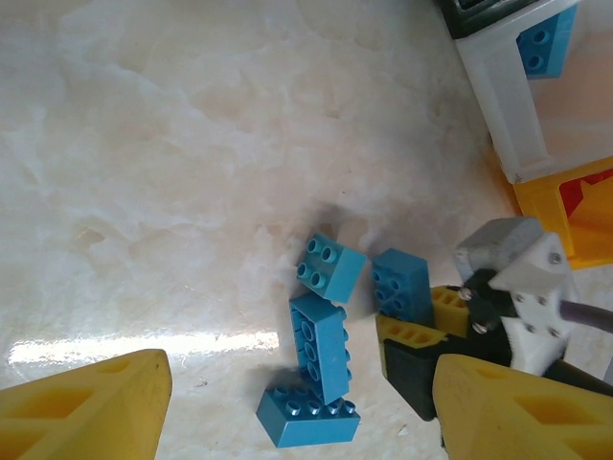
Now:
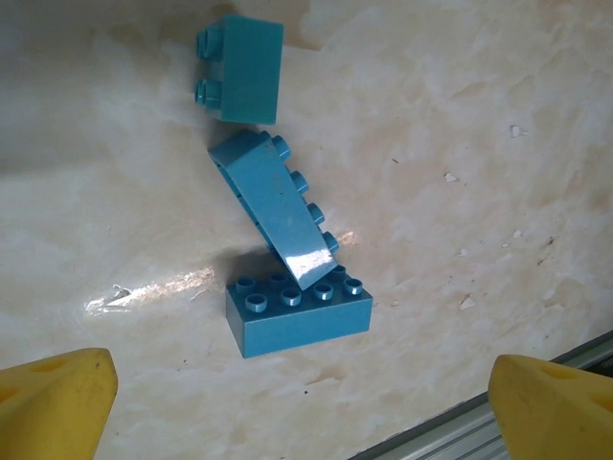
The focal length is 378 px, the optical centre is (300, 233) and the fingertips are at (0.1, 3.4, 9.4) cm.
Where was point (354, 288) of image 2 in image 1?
[351, 409]
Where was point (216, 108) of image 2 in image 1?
[310, 282]
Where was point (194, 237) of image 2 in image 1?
[260, 352]
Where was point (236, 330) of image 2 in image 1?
[268, 425]
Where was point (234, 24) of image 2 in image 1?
[347, 252]
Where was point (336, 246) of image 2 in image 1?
[350, 379]
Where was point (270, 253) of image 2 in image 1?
[298, 371]
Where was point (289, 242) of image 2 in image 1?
[329, 372]
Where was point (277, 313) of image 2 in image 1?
[305, 418]
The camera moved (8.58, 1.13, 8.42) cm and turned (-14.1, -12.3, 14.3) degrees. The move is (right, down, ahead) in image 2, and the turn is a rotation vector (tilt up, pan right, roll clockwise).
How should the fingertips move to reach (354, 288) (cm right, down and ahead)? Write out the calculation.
In image 1: (351, 409)
Lens distortion: small
Corrected for the turn = (351, 409) rotated by (14.1, 12.3, -14.3) degrees = (461, 286)
Parallax in x = 461 − 354 = 107 px
Pixels from centre = 461 − 300 = 161 px
Depth = (focal length × move right − pixels from centre × move ahead) / parallax = (378 × 8.58 − 161 × 8.42) / 107 = (3243.24 − 1355.62) / 107 = 1887.62 / 107 = 17.6 cm
Right of the camera = (x − centre x) × depth / focal length = (354 − 300) × 17.6 / 378 = 2.5 cm
Down from the camera = (y − centre y) × depth / focal length = (288 − 233) × 17.6 / 378 = 2.6 cm
From the fingertips = (right, down, depth) − fingertips = (2.5, 2.6, 17.6) − (0.1, 3.4, 9.4) = (2.4, -0.8, 8.2) cm
Between the fingers? no
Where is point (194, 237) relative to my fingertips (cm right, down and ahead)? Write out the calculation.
In image 1: (260, 352)
Lens distortion: small
Corrected for the turn = (260, 352) rotated by (14.1, 12.3, -14.3) degrees = (359, 252)
Parallax in x = 359 − 194 = 165 px
Pixels from centre = 359 − 300 = 59 px
Depth = (focal length × move right − pixels from centre × move ahead) / parallax = (378 × 8.58 − 59 × 8.42) / 165 = (3243.24 − 496.78) / 165 = 2746.46 / 165 = 16.6 cm
Right of the camera = (x − centre x) × depth / focal length = (194 − 300) × 16.6 / 378 = -4.7 cm
Down from the camera = (y − centre y) × depth / focal length = (237 − 233) × 16.6 / 378 = 0.2 cm
From the fingertips = (right, down, depth) − fingertips = (-4.7, 0.2, 16.6) − (0.1, 3.4, 9.4) = (-4.8, -3.2, 7.2) cm
Between the fingers? no
